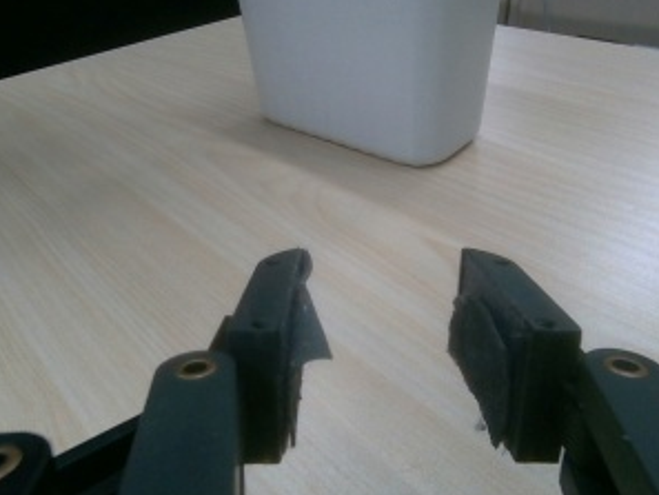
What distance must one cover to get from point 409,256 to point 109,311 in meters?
0.127

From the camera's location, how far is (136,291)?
205 mm

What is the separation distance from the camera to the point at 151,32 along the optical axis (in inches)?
24.93

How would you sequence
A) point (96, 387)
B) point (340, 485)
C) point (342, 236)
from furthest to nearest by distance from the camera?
point (342, 236), point (96, 387), point (340, 485)

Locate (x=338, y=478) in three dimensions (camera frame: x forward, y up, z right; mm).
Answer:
(136, -66, 3)

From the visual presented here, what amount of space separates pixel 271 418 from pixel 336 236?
6.03 inches

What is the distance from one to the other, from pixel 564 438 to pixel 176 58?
466mm

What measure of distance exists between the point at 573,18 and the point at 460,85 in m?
1.532

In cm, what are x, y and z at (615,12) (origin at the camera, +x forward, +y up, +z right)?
(137.4, 67.7, 82.4)

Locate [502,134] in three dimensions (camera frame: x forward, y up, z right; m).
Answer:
(0.296, 0.070, 0.107)

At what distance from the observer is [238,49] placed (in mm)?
461

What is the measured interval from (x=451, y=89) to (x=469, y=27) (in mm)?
29

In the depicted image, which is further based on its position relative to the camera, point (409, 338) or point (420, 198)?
point (420, 198)

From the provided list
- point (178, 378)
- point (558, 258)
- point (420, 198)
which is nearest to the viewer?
point (178, 378)

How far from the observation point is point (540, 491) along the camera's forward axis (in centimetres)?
12.8

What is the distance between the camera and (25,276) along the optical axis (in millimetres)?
217

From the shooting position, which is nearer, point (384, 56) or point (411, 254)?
point (411, 254)

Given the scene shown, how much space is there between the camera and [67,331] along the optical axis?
0.189m

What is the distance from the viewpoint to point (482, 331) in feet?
0.281

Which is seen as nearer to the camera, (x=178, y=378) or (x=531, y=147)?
(x=178, y=378)

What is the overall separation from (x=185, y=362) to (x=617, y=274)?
0.597 feet

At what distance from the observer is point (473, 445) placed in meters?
0.140

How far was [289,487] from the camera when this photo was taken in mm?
135
